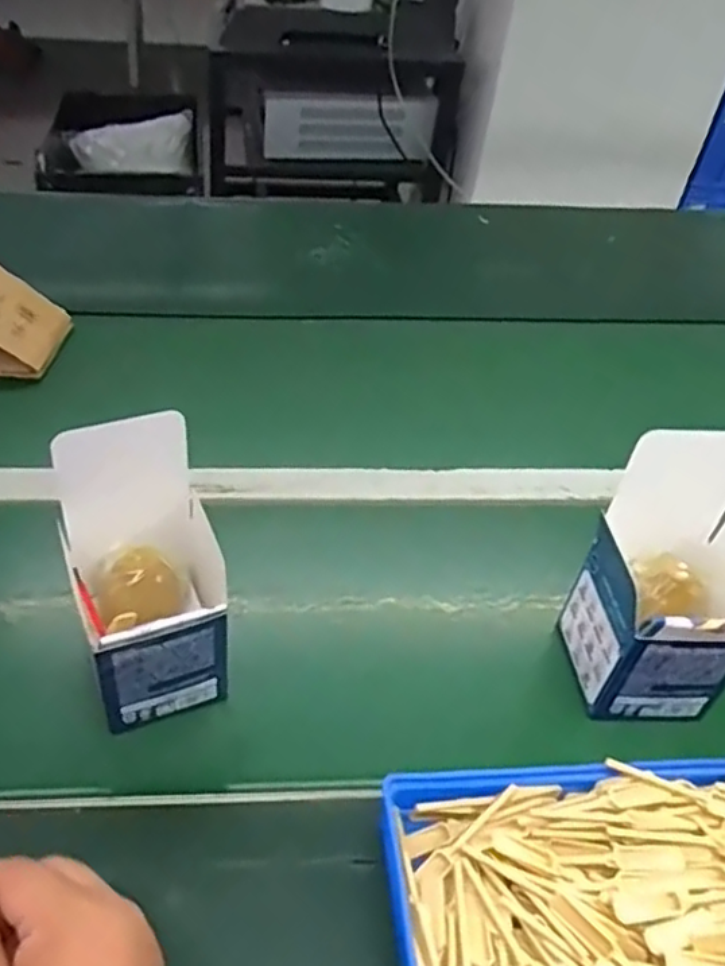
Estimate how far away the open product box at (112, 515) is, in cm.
47.5
